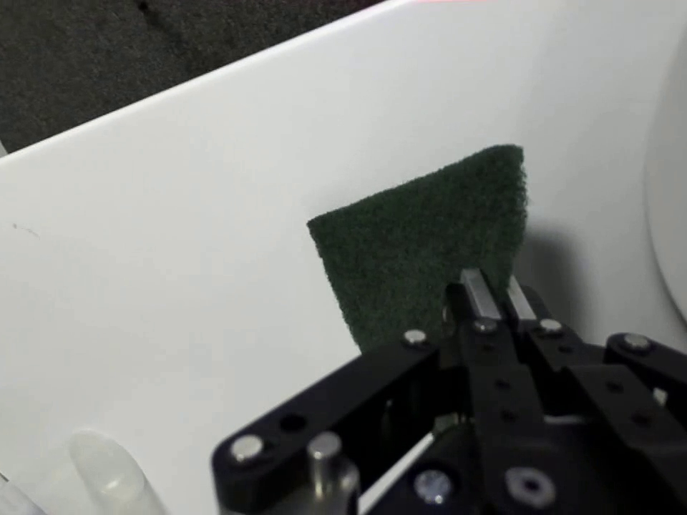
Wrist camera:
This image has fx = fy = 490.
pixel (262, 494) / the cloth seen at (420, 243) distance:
0.118 m.
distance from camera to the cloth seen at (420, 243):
0.184 m.
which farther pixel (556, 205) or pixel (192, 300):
Pixel (192, 300).
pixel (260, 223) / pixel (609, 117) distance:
0.167 m.
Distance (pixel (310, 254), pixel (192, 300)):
0.089 m.
